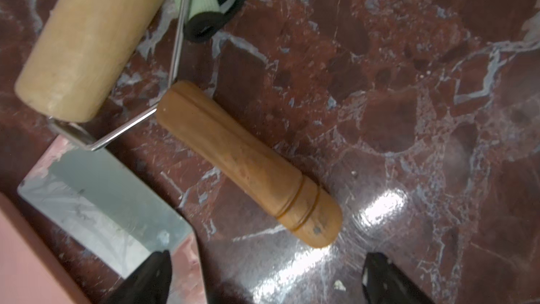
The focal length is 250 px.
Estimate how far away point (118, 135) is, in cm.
15.8
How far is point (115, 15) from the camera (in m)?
0.126
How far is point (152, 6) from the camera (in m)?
0.135
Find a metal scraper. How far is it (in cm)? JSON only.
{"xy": [82, 189], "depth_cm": 16.0}
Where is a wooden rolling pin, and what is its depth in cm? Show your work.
Pixel: (286, 193)
Opposite edges: (165, 93), (336, 235)
Span in the image = √((336 - 165)² + (235 - 93)²) = 222 px
Physical span ≈ 11.5 cm
Distance = focal length × physical span / span in the image = 250 × 11.5 / 222 = 13.0 cm
